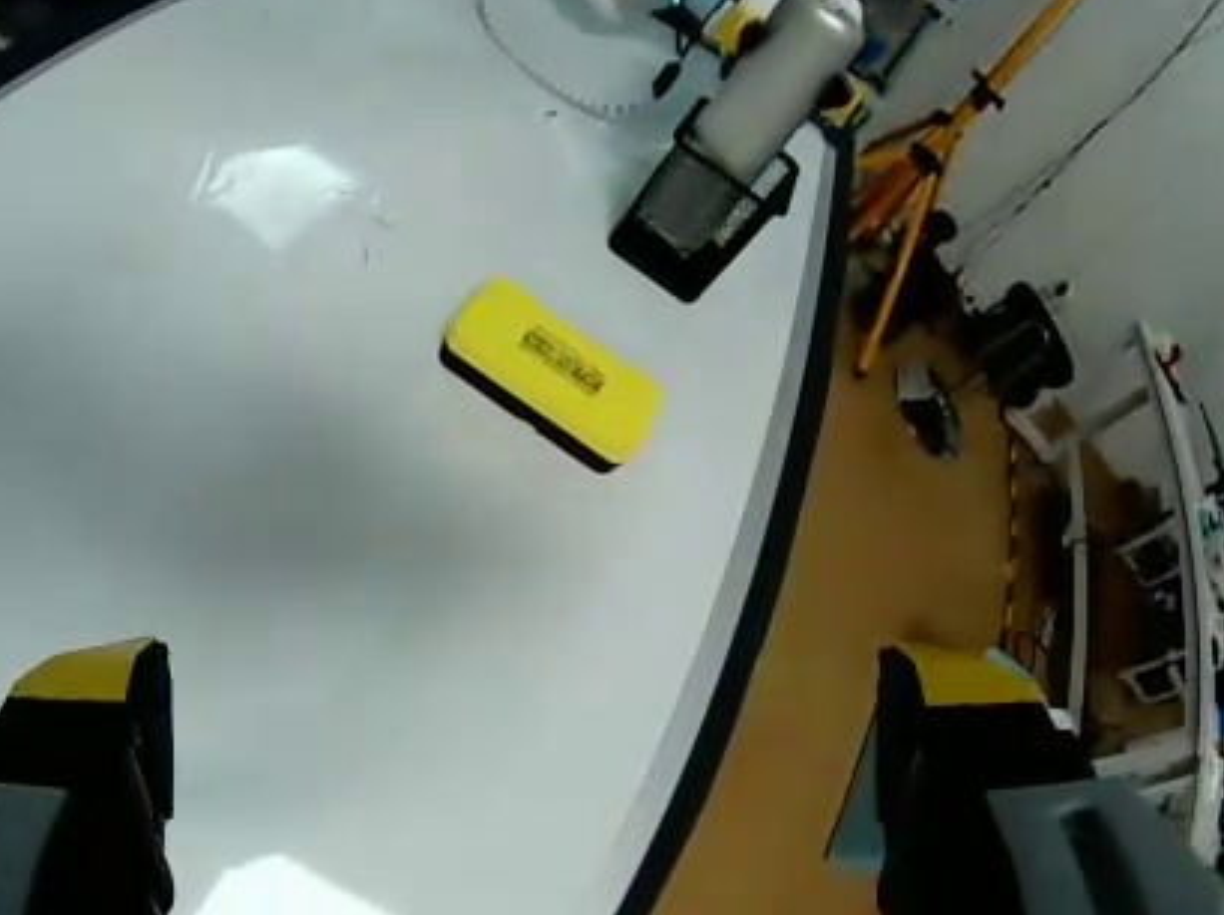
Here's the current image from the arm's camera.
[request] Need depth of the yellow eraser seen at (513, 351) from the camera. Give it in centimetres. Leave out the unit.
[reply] 30.8
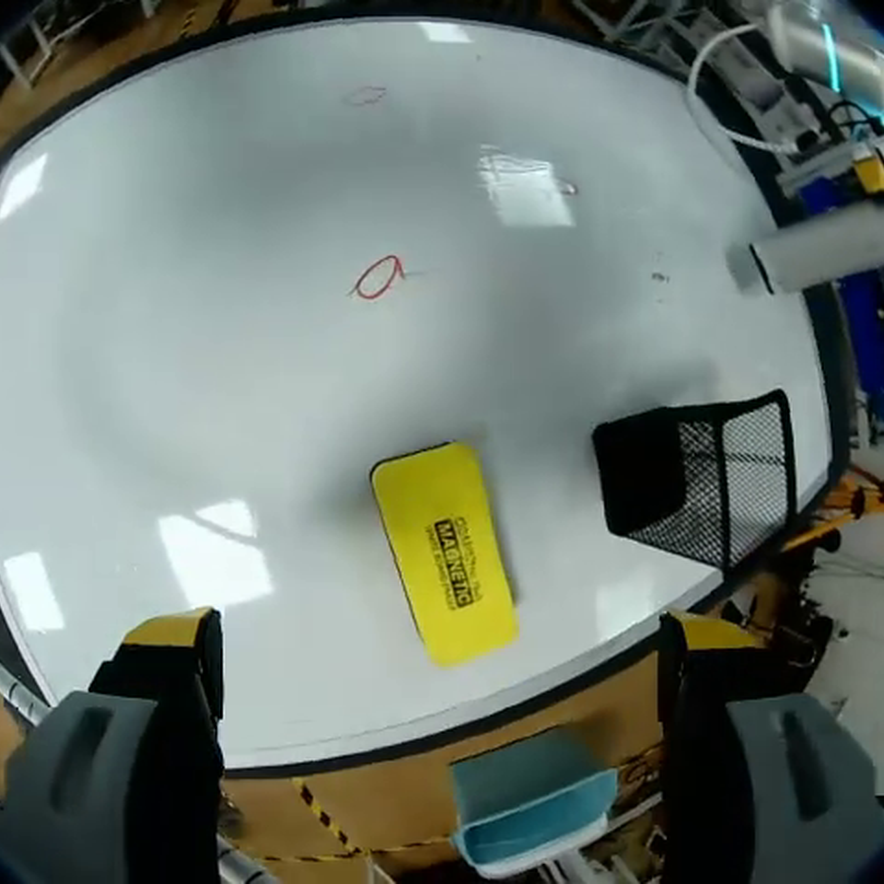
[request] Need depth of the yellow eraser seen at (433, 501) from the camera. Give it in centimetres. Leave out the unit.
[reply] 17.5
